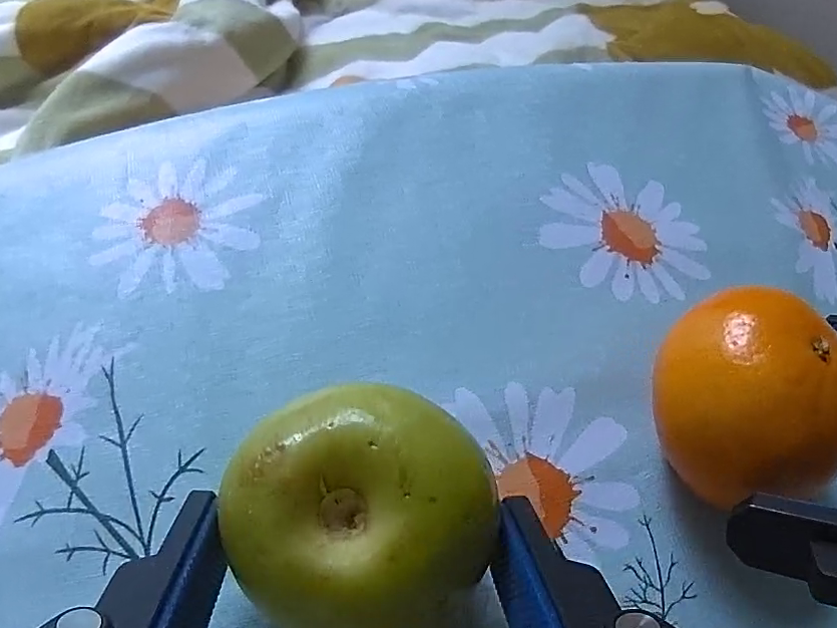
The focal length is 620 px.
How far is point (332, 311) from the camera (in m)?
0.169
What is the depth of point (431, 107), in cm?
21.4
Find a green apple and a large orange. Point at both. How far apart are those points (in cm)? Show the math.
Green apple: pixel (356, 503), depth ≈ 9.7 cm
Large orange: pixel (757, 384), depth ≈ 11.5 cm
Gap in the image plane ≈ 8.9 cm
Depth gap = 11.5 - 9.7 = 1.8 cm
Total distance = √(gap in the image plane² + depth gap²) = √(8.9² + 1.8²) = 9.1 cm
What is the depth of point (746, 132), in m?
0.225
